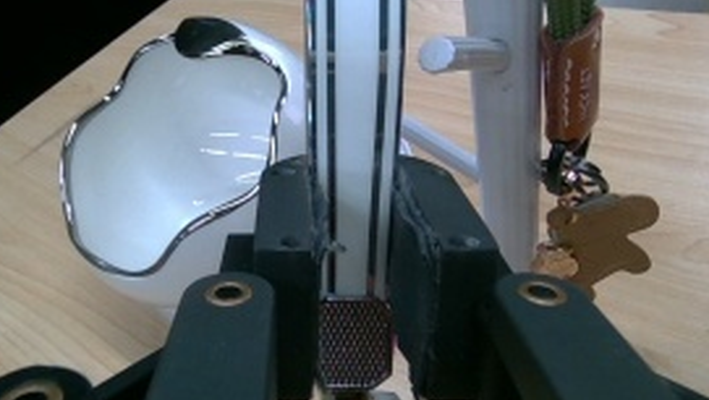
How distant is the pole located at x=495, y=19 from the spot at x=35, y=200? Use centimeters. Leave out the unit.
35.5

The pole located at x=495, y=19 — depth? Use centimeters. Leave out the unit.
14.5

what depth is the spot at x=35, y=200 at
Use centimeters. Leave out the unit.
38.2

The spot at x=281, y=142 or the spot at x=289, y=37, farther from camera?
spot at x=289, y=37

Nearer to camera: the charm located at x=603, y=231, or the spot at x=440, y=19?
charm located at x=603, y=231

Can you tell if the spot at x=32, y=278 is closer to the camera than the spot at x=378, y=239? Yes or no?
No

